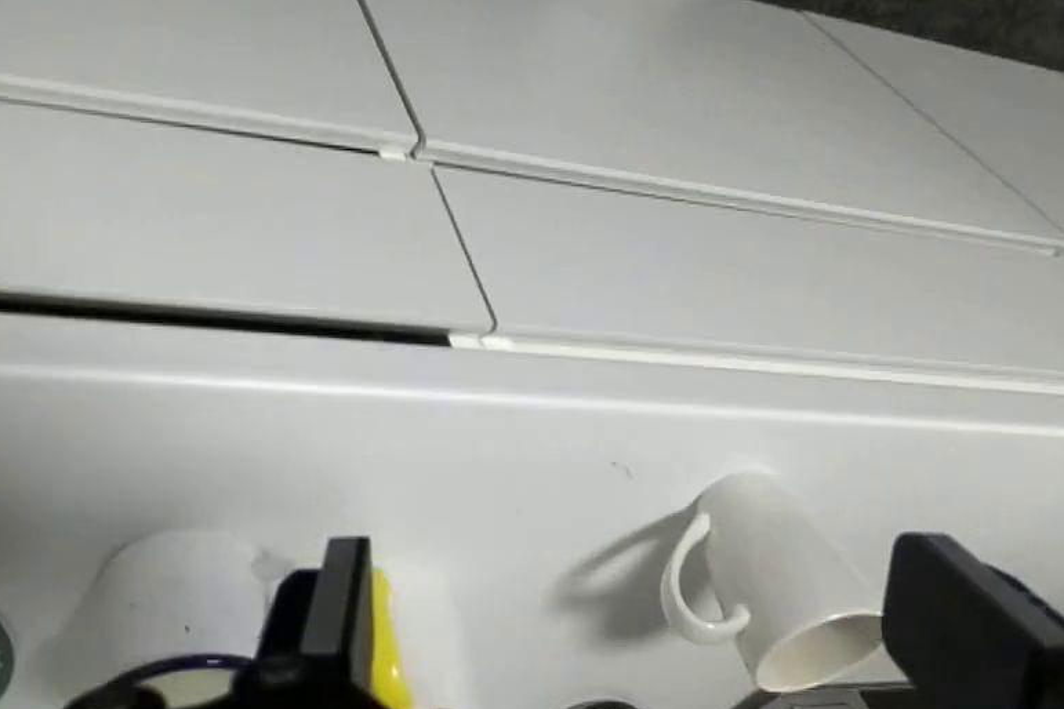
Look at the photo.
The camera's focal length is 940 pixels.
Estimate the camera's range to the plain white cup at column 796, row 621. The distance from the camera to the plain white cup at column 796, row 621 is 43.8 centimetres.
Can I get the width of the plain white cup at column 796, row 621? To grasp the plain white cup at column 796, row 621, the gripper must open about 10.5 centimetres.
